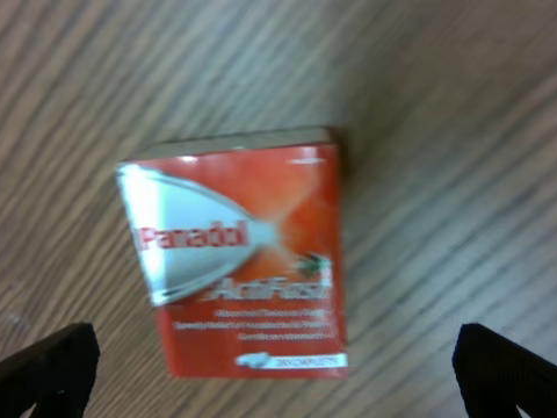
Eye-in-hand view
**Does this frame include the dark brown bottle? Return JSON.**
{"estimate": false}

**Are the camera and the red box at (240, 267) separated by more than 20 centimeters? Return JSON.**
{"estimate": false}

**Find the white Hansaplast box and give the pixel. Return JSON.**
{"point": null}

